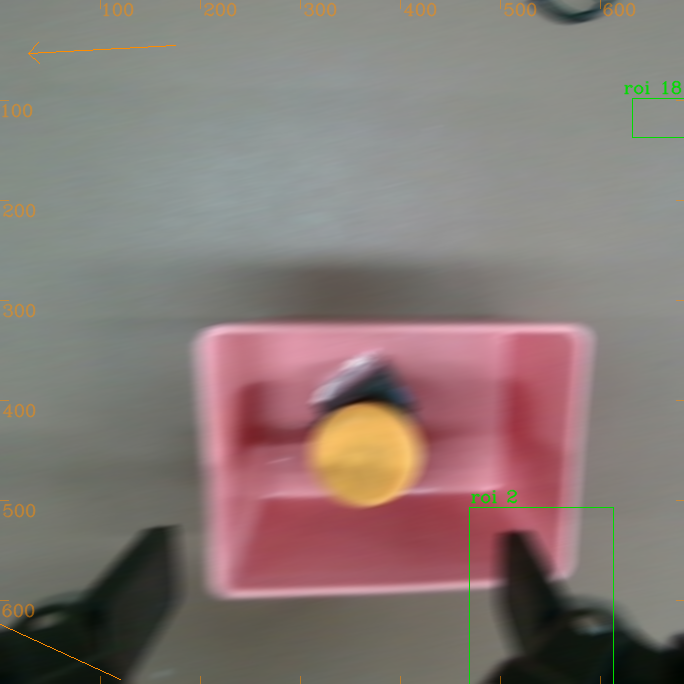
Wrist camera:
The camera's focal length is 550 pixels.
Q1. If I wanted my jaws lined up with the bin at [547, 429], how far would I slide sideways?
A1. 8.6 centimeters right

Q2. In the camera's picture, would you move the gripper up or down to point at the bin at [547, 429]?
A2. Up

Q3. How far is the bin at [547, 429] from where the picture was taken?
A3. 24.3 centimeters

